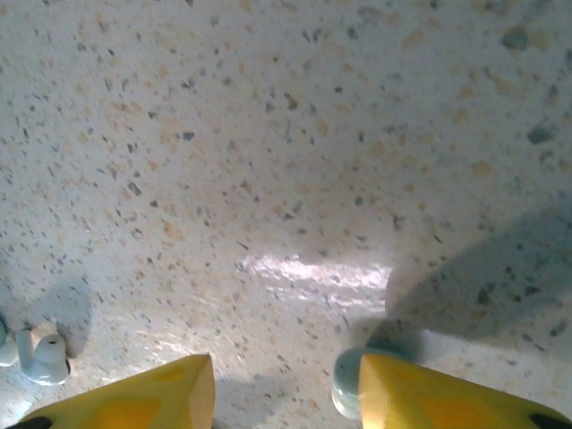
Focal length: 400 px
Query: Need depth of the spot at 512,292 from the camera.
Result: 8.6 centimeters
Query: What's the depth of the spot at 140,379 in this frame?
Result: 7.6 centimeters
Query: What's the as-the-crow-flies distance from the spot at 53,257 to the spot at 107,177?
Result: 5.4 centimeters
